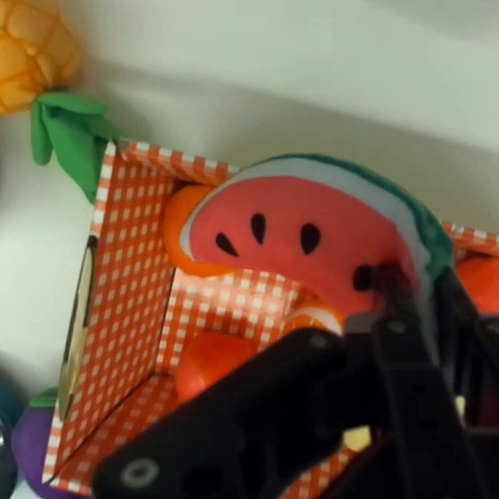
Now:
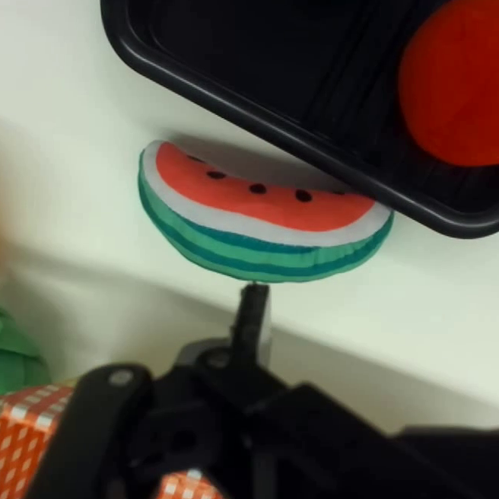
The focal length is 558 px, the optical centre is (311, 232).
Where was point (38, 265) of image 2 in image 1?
[124, 79]
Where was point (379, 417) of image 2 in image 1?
[450, 192]
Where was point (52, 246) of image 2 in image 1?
[134, 58]
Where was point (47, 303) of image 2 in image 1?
[136, 113]
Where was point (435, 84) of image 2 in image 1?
out of view
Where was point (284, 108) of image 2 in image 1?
out of view
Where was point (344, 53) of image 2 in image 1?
out of view
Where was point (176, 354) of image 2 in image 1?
[258, 150]
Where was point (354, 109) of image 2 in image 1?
out of view
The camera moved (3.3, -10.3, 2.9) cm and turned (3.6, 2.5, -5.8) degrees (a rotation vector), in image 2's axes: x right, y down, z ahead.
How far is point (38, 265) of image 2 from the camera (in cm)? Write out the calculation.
Match in image 1: (124, 79)
Lens distortion: small
Corrected for the turn = (124, 79) rotated by (-3.6, -2.5, 5.8) degrees = (115, 95)
Disparity in y = 95 − 265 = -170 px
Pixels from centre = 95 − 232 = -137 px
Depth = (focal length × move down − pixels from centre × move ahead) / disparity = (558 × (-10.3) − (-137) × 2.9) / (-170) = (-5747.4 − (-397.3)) / (-170) = -5350.1 / (-170) = 31.5 cm
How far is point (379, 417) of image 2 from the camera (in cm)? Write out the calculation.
Match in image 1: (450, 192)
Lens distortion: small
Corrected for the turn = (450, 192) rotated by (-3.6, -2.5, 5.8) degrees = (426, 240)
Disparity in y = 240 − 417 = -177 px
Pixels from centre = 240 − 232 = 8 px
Depth = (focal length × move down − pixels from centre × move ahead) / disparity = (558 × (-10.3) − 8 × 2.9) / (-177) = (-5747.4 − 23.2) / (-177) = -5770.6 / (-177) = 32.6 cm
